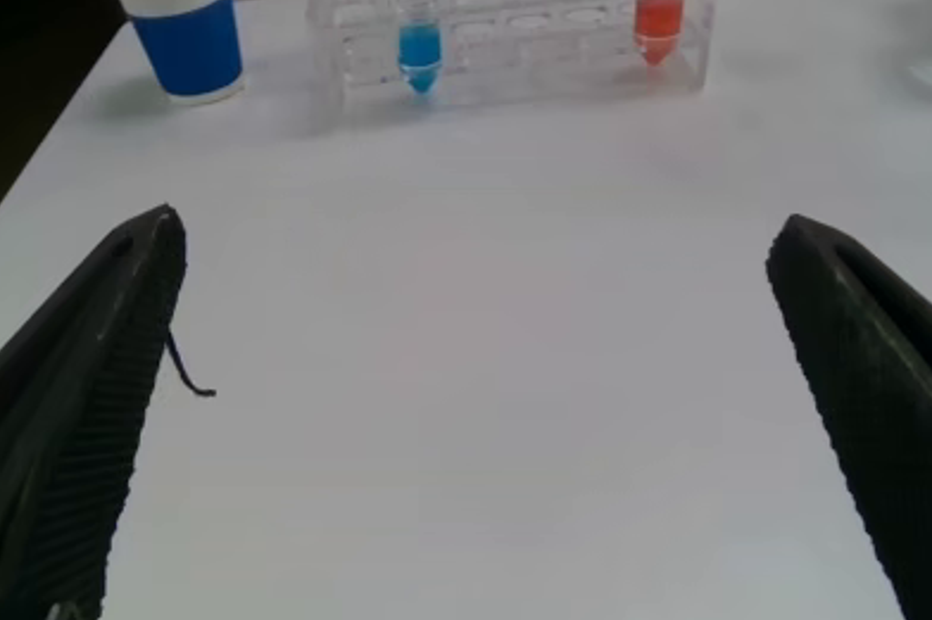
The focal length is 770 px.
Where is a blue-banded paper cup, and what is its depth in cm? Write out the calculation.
Pixel: (167, 24)
Edge pixels: (136, 29), (235, 16)
Size in the image = √((235 − 136)² + (29 − 16)²) = 100 px
Actual size ≈ 6.4 cm
Depth = focal length × actual size / size in the image = 770 × 6.4 / 100 = 49.3 cm
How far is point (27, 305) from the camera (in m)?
0.389
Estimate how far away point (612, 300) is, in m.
0.344
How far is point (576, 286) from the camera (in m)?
0.354
